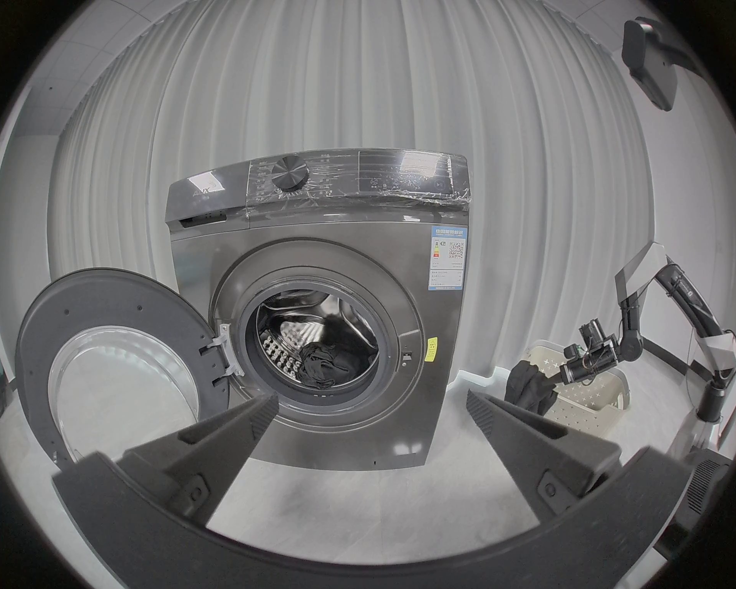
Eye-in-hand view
The depth of the point at (347, 344) exceeds that of the point at (458, 156) by 14.7 inches.
The point at (256, 245) has a depth from the camera of 12.4 inches.
The distance between the lens and the point at (438, 385) is 15.9 inches.
Measured point to point, the point at (489, 461) and the point at (438, 385) are 18.5 inches apart.
